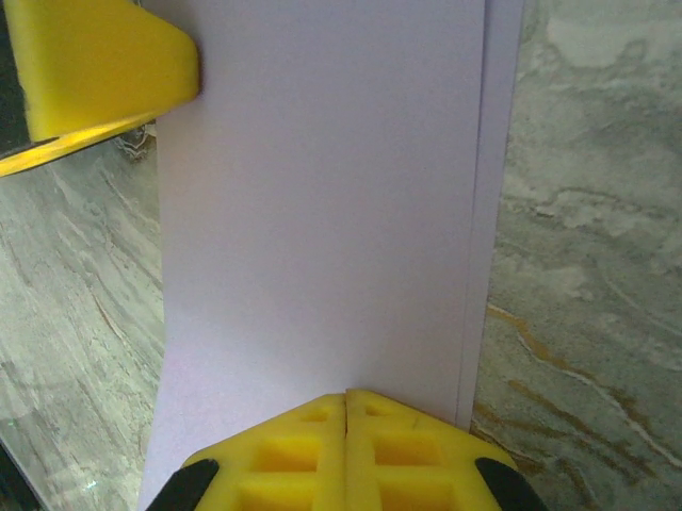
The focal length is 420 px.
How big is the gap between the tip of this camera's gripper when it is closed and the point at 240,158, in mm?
66

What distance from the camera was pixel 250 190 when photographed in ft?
0.338

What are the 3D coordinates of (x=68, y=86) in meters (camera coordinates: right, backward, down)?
(-0.054, -0.081, -0.033)

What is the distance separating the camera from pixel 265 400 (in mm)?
115

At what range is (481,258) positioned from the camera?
71mm

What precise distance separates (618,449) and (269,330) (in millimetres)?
77

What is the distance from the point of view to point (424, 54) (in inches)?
2.78

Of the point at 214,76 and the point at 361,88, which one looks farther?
the point at 214,76

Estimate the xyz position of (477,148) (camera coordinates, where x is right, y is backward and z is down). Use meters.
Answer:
(0.022, -0.068, -0.018)

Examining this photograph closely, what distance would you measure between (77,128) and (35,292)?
0.586 feet

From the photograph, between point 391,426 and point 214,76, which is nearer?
point 391,426

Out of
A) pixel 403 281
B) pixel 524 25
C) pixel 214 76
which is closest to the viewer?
pixel 524 25

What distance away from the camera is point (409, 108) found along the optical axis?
0.243ft

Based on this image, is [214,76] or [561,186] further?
[214,76]

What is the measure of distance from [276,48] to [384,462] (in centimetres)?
8.6

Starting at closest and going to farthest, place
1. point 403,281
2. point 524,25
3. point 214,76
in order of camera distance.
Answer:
point 524,25 → point 403,281 → point 214,76

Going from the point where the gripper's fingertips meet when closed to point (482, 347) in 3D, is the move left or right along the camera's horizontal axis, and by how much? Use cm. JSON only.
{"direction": "right", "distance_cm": 2.4}

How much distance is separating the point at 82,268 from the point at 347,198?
144 mm

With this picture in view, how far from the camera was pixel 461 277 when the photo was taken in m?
0.074

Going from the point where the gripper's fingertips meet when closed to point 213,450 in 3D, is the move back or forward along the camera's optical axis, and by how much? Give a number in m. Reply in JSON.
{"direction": "back", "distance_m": 0.026}

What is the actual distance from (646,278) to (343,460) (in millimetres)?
51

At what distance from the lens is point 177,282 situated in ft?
0.431

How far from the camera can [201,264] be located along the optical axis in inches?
4.76

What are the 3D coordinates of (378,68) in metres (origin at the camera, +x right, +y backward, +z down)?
(0.007, -0.076, -0.034)

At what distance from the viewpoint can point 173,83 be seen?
0.099 metres

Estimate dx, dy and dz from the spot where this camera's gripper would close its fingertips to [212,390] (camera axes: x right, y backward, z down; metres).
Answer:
(-0.042, -0.037, 0.007)

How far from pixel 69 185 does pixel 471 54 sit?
166mm
